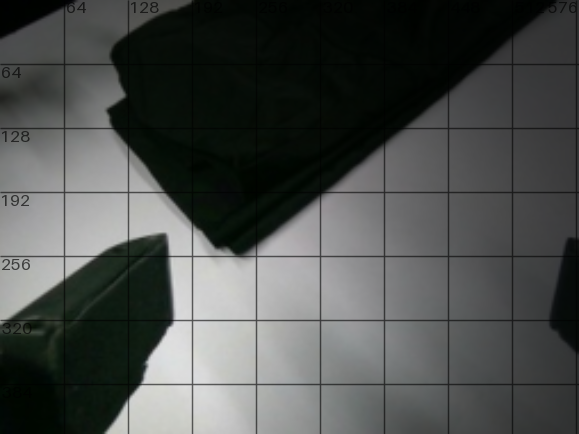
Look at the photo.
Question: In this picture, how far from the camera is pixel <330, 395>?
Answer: about 5.0in

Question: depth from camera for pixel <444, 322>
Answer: about 5.1in

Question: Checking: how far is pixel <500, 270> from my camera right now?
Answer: about 5.3in

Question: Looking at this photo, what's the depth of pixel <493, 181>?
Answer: about 6.3in

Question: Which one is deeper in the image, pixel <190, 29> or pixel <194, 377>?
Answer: pixel <190, 29>

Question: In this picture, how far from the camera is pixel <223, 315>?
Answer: about 6.3in

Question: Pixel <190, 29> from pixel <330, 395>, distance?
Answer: about 9.5in

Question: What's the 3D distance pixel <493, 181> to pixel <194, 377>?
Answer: about 5.6in

